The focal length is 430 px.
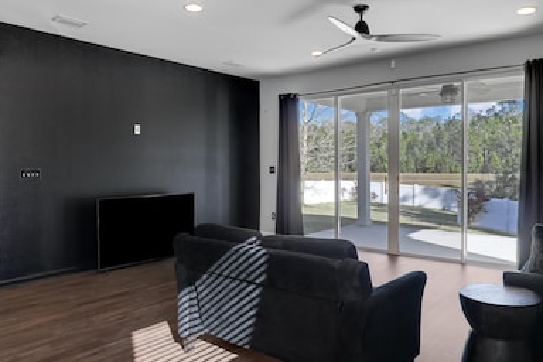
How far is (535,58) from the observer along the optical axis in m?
4.92

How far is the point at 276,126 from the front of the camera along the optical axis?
7499mm

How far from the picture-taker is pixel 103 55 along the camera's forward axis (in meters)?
5.32

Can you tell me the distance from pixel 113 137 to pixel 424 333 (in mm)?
4220

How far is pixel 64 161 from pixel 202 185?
224 centimetres

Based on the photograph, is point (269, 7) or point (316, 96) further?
point (316, 96)

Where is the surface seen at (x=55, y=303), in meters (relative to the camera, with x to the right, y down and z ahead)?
(-2.01, 1.13, 3.99)

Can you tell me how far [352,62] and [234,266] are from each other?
4600mm

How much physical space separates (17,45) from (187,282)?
339 centimetres

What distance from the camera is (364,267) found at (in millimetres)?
2132

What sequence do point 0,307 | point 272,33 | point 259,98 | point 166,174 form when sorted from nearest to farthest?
point 0,307
point 272,33
point 166,174
point 259,98

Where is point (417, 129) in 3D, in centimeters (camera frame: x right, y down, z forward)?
(201, -72, 588)

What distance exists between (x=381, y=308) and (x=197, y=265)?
4.03 feet

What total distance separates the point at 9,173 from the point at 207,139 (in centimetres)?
294

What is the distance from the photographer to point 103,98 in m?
5.33

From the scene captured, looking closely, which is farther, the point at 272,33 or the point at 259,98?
the point at 259,98

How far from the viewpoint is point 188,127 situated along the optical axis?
648cm

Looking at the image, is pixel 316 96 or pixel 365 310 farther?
pixel 316 96

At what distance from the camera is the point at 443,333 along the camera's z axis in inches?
132

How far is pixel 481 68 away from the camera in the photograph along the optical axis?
17.4 feet

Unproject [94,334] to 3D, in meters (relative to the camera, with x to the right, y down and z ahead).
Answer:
(-1.35, 1.16, 3.27)

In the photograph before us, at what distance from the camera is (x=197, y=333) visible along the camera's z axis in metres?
3.05

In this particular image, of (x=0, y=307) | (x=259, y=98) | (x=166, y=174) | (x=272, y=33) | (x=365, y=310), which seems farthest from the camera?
(x=259, y=98)
